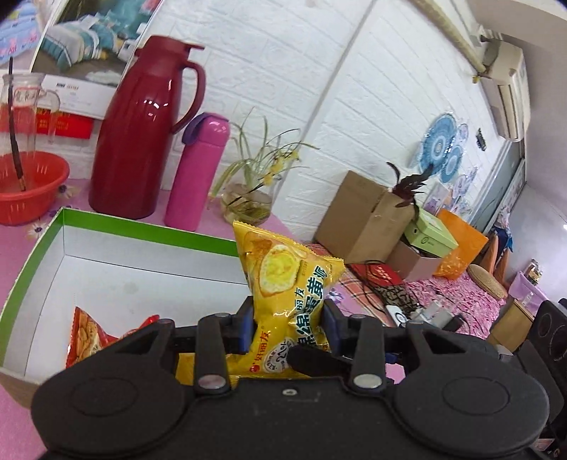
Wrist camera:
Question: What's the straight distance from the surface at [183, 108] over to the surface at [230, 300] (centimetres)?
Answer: 37.0 centimetres

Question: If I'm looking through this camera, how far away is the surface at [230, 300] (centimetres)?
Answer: 33.5 centimetres

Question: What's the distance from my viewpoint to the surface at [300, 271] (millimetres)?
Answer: 145 millimetres

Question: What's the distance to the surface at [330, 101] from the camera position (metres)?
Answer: 0.587 metres

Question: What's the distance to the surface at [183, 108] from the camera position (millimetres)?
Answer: 432 millimetres

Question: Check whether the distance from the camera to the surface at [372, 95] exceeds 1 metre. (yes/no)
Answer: no

